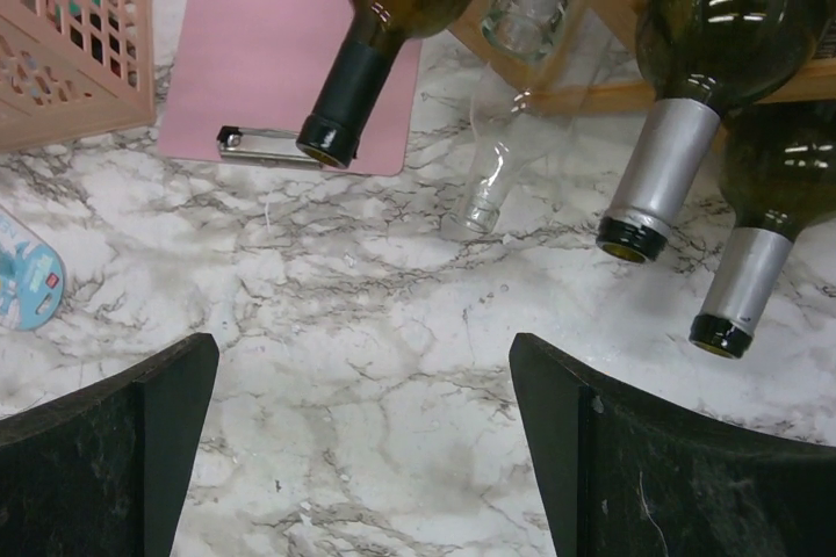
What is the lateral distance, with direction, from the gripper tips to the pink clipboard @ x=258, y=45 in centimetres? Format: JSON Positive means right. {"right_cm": -10.1}
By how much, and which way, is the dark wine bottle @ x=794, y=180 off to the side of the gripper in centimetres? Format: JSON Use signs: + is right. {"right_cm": 22.1}
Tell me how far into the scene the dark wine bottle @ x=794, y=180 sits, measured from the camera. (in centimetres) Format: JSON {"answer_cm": 26.0}
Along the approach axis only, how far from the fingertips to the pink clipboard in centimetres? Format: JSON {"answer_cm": 35.3}
